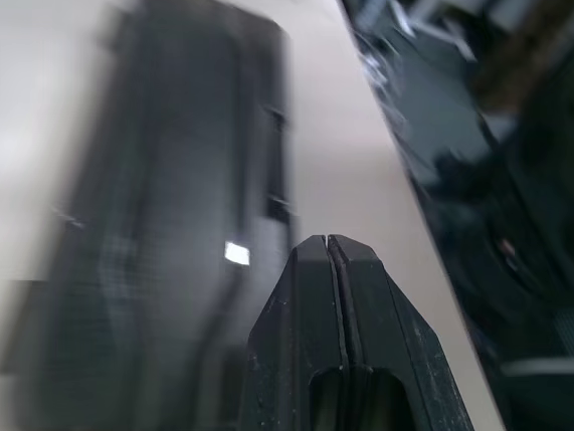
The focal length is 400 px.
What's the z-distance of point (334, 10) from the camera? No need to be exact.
32 centimeters.
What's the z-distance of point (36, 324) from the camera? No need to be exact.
13 centimeters.
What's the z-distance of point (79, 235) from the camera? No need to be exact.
15 centimeters.
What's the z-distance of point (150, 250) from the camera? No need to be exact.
16 centimeters.
